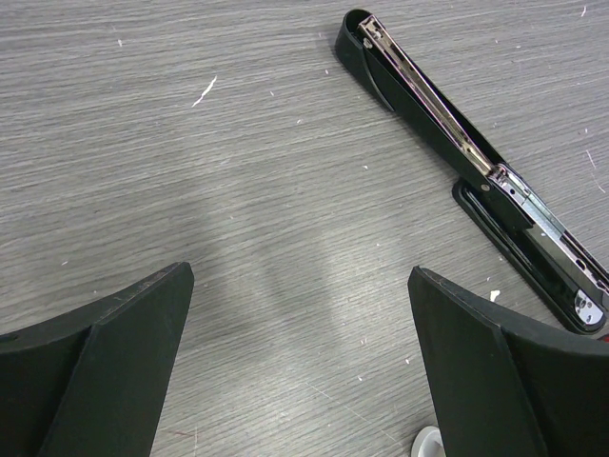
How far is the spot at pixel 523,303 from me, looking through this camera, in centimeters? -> Approximately 27.1cm.
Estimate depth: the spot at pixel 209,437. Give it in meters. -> It's 0.206m away.
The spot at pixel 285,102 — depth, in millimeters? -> Maybe 243mm.
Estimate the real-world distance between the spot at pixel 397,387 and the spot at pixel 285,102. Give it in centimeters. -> It comes to 19.8cm.
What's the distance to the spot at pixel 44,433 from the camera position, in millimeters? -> Estimated at 68mm.
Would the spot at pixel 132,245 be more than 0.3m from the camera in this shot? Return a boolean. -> false
